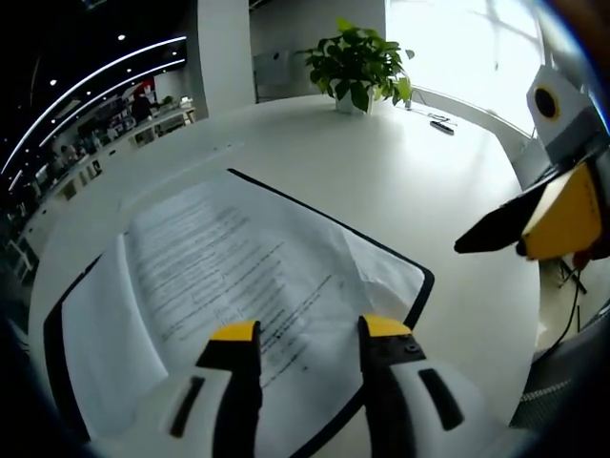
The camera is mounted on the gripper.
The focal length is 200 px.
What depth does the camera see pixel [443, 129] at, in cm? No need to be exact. approximately 54 cm
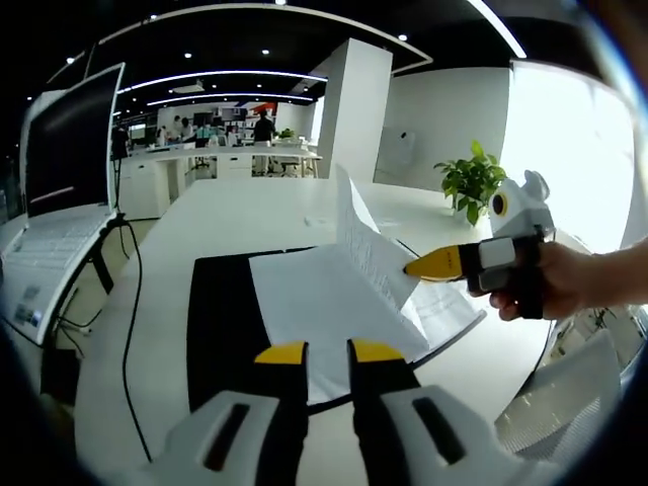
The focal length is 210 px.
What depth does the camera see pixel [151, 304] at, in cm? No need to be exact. approximately 24 cm
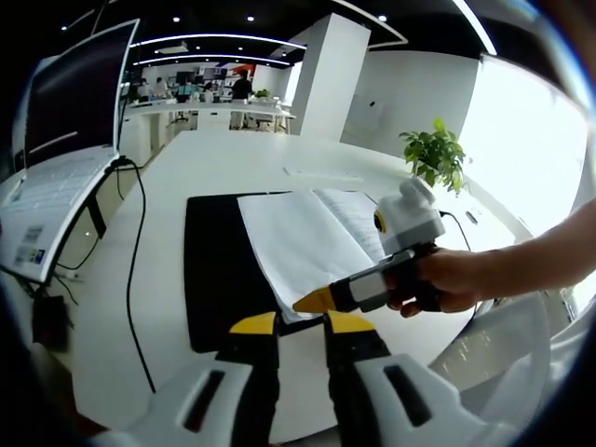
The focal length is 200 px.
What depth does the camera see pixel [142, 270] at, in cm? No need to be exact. approximately 21 cm
